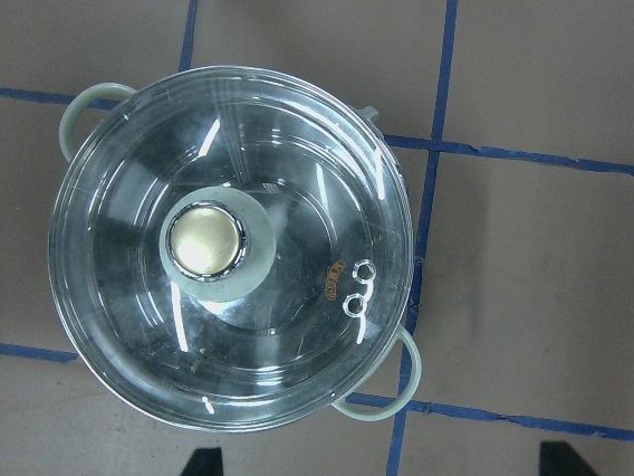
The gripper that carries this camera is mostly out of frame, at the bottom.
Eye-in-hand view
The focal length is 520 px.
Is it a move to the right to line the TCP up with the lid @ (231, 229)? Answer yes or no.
No
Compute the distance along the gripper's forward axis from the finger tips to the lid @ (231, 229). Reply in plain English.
The approach depth from the fingertips to the lid @ (231, 229) is about 0.129 m.
